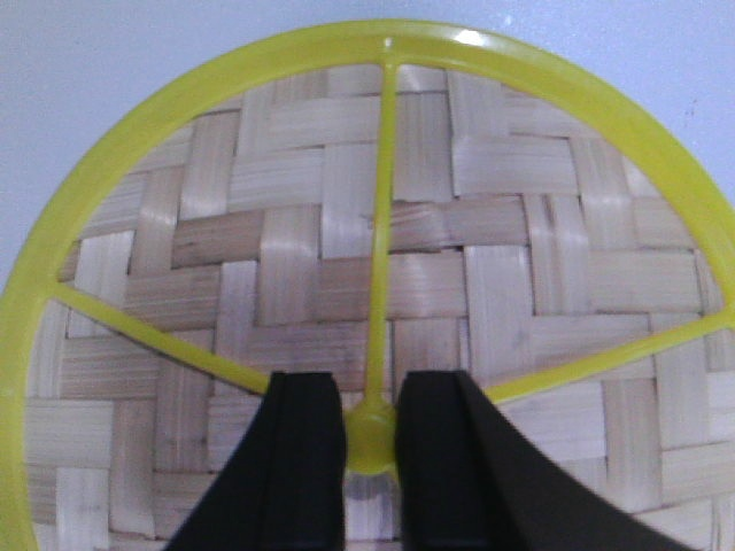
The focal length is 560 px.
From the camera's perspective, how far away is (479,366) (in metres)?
0.13

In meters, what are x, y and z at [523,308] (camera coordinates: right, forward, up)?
(0.038, 0.134, -0.011)

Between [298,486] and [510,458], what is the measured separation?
31mm

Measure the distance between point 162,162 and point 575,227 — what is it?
11.0cm

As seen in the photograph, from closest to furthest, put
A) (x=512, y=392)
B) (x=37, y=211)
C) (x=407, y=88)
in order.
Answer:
(x=512, y=392) → (x=407, y=88) → (x=37, y=211)

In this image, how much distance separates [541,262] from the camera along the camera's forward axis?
13.7 cm

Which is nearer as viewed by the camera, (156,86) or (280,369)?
(280,369)

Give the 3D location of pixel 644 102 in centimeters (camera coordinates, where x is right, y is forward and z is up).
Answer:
(14.1, 28.5, 8.0)

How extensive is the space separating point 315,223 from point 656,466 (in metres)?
0.10

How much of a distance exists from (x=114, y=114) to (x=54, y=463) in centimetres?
21.2

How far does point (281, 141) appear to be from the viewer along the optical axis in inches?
5.94

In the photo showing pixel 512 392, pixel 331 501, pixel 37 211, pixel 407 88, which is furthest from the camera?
pixel 37 211

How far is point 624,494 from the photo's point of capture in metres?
0.13

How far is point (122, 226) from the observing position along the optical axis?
15.1cm

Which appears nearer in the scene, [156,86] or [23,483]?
[23,483]

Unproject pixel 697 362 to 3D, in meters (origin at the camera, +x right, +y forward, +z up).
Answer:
(0.082, 0.141, -0.025)

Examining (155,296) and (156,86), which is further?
(156,86)

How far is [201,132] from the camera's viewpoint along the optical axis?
155 mm

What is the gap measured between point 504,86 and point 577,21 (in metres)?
0.18

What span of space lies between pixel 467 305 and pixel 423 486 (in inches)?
2.24

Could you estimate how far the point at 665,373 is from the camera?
0.14 meters

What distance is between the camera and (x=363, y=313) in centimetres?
13.5

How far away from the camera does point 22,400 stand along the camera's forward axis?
147mm
